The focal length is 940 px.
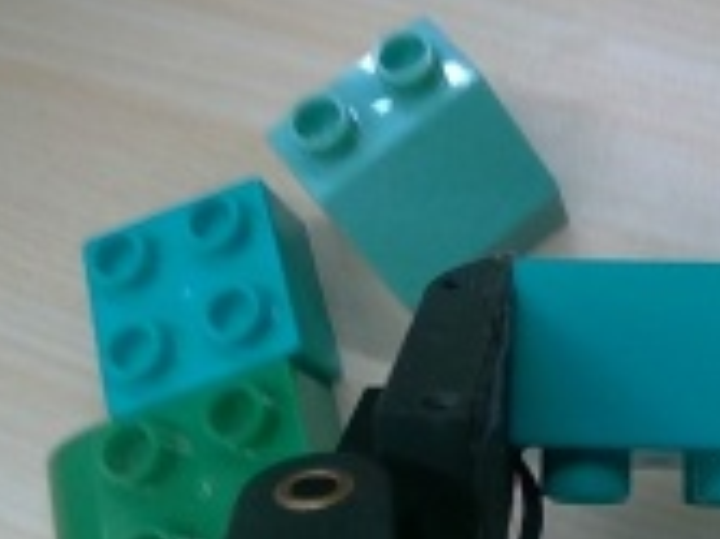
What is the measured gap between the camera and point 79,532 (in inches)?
5.92

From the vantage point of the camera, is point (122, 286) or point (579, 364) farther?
point (122, 286)

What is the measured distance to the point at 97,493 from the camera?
149 mm

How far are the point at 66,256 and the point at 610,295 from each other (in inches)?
5.04

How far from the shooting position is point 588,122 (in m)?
0.166

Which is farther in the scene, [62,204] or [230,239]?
[62,204]

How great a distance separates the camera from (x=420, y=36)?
14.3cm

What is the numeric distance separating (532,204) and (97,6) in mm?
112

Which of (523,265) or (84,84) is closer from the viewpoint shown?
(523,265)

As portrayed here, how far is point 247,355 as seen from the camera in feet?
0.490

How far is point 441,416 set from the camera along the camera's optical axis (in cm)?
7.1

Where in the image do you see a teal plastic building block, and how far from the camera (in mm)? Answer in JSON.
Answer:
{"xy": [661, 355], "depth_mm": 86}

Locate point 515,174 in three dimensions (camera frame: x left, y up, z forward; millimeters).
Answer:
(-25, 15, 147)

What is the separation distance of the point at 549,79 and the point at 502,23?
0.016m

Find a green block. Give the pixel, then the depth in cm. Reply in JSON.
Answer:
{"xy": [161, 510], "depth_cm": 14.4}

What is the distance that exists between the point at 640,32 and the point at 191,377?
9.9 cm

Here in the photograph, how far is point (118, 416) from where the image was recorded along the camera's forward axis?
152mm

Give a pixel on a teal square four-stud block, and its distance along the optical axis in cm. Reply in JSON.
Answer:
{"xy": [204, 291], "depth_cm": 15.6}

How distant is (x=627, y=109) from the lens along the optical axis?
16.4 cm

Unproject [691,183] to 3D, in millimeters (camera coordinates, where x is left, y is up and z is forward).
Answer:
(-57, 15, 155)

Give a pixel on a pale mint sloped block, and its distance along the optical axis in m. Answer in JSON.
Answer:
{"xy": [416, 157], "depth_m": 0.143}
